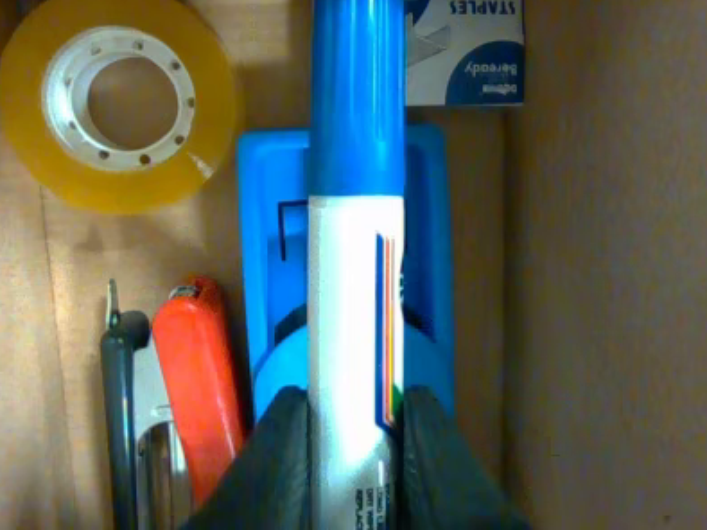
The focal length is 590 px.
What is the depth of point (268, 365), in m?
0.144
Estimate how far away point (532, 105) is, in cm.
14.6
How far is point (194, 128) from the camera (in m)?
0.145
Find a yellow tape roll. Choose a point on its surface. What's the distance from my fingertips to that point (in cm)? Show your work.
Where the fingertips would meet: pixel (356, 414), depth ≈ 9.5 cm
Yellow tape roll: pixel (106, 24), depth ≈ 13.7 cm
Forward = object depth − fingertip depth = 13.7 − 9.5 = 4.2 cm
Right of the fingertips ≈ -6.0 cm
Down from the fingertips ≈ -7.7 cm
Straight-line distance = √(forward² + right² + down²) = √(4.2² + (-6.0)² + (-7.7)²) = 10.6 cm
